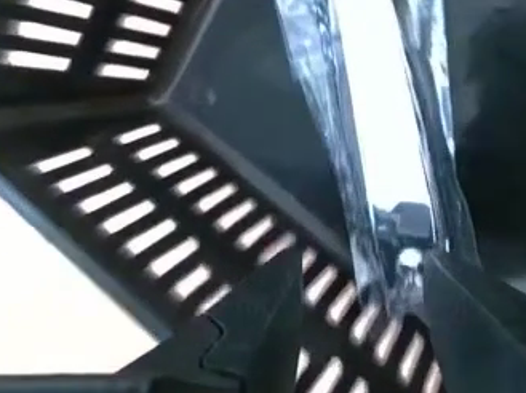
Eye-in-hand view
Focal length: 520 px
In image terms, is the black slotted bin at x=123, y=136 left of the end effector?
Yes

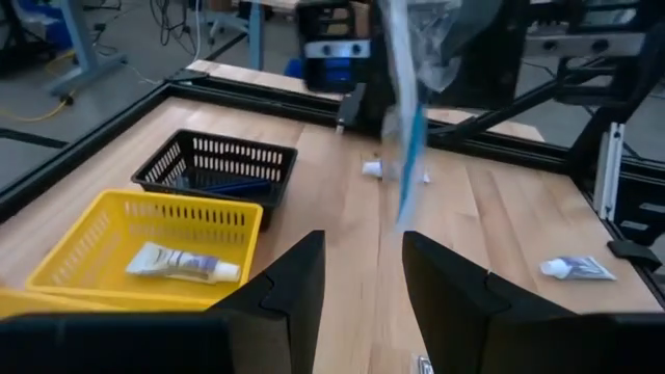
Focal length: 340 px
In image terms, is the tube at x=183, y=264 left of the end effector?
Yes

